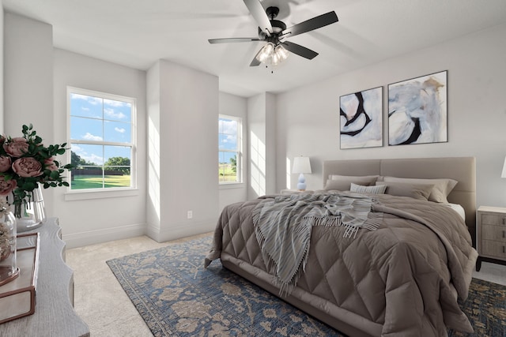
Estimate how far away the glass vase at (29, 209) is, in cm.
144.9
